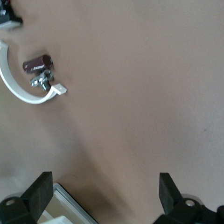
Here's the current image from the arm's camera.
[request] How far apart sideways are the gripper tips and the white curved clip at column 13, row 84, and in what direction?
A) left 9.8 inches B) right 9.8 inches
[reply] A
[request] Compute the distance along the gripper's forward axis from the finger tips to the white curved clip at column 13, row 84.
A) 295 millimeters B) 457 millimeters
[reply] A
